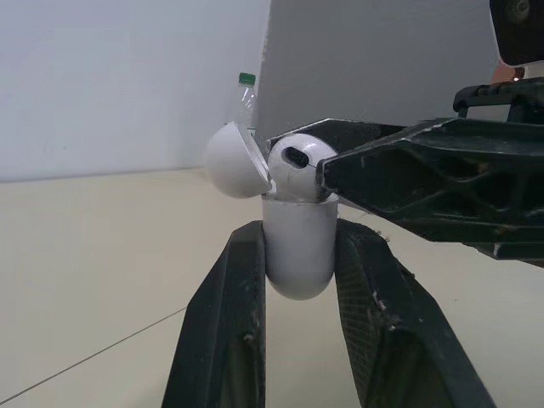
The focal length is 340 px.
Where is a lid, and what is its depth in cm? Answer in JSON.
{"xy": [231, 161], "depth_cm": 7.4}
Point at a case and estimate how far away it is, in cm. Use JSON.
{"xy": [297, 256], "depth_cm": 8.2}
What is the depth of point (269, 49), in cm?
84.4
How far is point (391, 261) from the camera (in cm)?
6.8
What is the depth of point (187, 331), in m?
0.061
